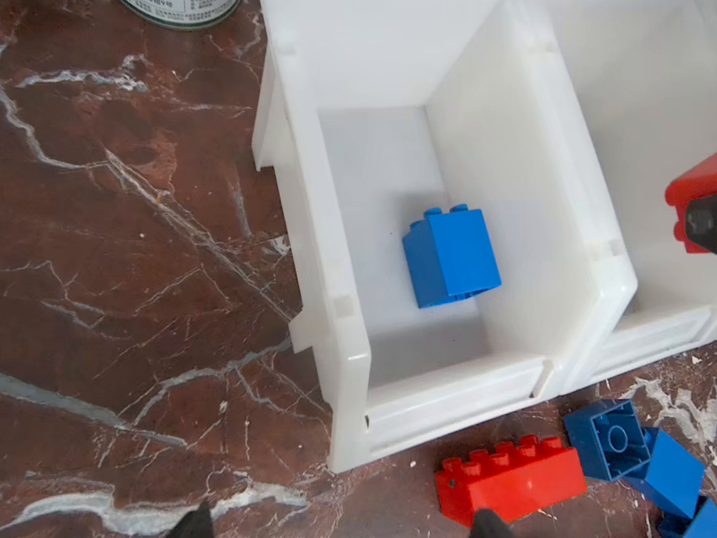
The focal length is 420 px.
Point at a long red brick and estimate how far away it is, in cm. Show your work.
Pixel: (509, 483)
Edge pixels: (440, 501), (579, 460)
Size in pixels = √((579 − 440)² + (501 − 460)²) = 145 px
Actual size ≈ 7.1 cm
Distance = focal length × actual size / size in pixels = 420 × 7.1 / 145 = 20.6 cm
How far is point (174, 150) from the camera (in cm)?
21.1
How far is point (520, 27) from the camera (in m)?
0.187
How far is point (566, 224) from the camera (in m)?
0.178
